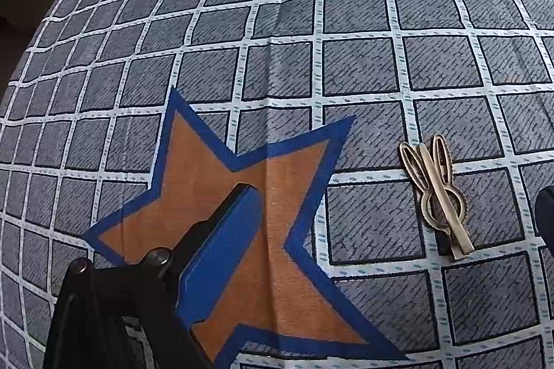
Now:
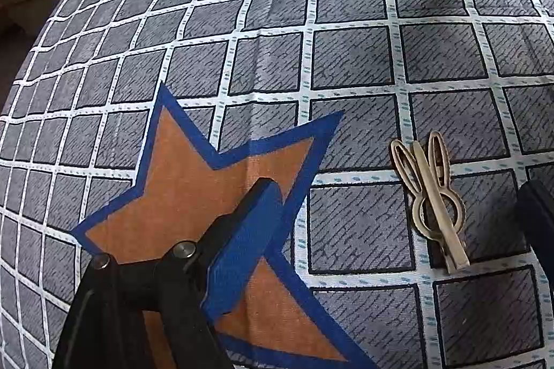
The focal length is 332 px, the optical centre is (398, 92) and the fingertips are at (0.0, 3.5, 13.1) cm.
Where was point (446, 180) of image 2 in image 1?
[449, 178]
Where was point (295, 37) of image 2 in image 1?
[305, 46]
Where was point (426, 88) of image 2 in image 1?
[429, 95]
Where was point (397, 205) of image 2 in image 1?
[407, 201]
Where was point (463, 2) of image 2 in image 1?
[459, 15]
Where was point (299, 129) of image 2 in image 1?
[314, 133]
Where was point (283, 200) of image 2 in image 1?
[302, 198]
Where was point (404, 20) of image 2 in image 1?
[406, 31]
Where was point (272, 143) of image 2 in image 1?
[289, 146]
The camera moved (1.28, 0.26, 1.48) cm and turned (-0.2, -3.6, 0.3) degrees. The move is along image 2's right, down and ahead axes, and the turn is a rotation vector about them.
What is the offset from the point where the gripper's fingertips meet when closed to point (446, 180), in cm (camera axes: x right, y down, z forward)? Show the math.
Match in image 1: (449, 178)
Lens distortion: small
Without the rotation = (449, 178) rotated by (0.2, 3.6, -0.3) degrees = (471, 177)
Disparity in x = 471 - 446 = 25 px
Pixels from centre = 471 - 398 = 73 px
Depth = (focal length · move right - pixels from centre · move ahead) / disparity = (332 · 1.28 - 73 · 1.48) / 25 = (424.96 - 108.04) / 25 = 316.92 / 25 = 12.7 cm
Right of the camera = (x - centre x) · depth / focal length = (446 - 398) · 12.7 / 332 = 1.8 cm
Down from the camera = (y - centre y) · depth / focal length = (180 - 92) · 12.7 / 332 = 3.4 cm
Offset = (right, down, depth) - fingertips = (1.8, 3.4, 12.7) - (0.0, 3.5, 13.1) = (1.8, -0.1, -0.4) cm
Is that point where the fingertips would close? yes
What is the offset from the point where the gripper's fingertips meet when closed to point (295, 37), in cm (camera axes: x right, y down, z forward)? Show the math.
Match in image 1: (305, 46)
Lens distortion: small
Without the rotation = (305, 46) rotated by (0.2, 3.6, -0.3) degrees = (327, 46)
Disparity in x = 327 - 295 = 32 px
Pixels from centre = 327 - 398 = -71 px
Depth = (focal length · move right - pixels from centre · move ahead) / disparity = (332 · 1.28 - (-71) · 1.48) / 32 = (424.96 - (-105.08)) / 32 = 530.04 / 32 = 16.6 cm
Right of the camera ≈ -5.4 cm
Down from the camera ≈ -2.9 cm
Offset = (right, down, depth) - fingertips = (-5.4, -2.9, 16.6) - (0.0, 3.5, 13.1) = (-5.4, -6.4, 3.5) cm
Is that point where the fingertips would close? no
